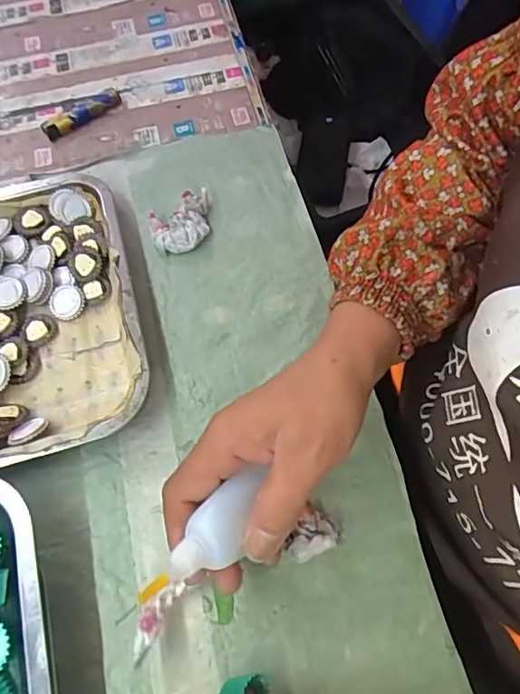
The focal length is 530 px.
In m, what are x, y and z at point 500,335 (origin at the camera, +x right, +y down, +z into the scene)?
(0.117, -0.005, 0.257)

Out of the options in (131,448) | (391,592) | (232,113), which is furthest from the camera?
(232,113)

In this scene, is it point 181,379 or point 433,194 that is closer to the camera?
point 433,194

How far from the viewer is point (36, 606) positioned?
0.981ft

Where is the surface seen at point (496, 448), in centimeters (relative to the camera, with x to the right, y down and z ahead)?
(12.7, 5.5, 28.5)

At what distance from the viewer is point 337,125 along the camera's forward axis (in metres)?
0.833

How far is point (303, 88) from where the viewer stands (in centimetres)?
86.7

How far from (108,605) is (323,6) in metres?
0.831

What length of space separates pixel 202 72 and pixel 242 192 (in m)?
0.160

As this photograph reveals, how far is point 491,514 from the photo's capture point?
10.97 inches

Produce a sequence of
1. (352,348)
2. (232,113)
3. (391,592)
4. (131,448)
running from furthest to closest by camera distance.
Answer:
1. (232,113)
2. (131,448)
3. (391,592)
4. (352,348)

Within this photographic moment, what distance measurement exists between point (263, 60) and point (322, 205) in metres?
0.270

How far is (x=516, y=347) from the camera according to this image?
250 millimetres

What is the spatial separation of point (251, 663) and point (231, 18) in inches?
23.95

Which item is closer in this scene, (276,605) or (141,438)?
(276,605)

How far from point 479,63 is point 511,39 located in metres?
0.020

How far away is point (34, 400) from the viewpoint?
1.281 ft

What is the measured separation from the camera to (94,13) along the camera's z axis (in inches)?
23.14

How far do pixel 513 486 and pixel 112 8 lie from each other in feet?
2.018

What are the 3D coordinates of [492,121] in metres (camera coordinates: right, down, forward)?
(0.147, -0.142, 0.335)

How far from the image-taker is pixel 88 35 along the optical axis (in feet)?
1.882

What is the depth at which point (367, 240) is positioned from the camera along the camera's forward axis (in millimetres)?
325

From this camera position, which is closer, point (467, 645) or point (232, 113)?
point (467, 645)
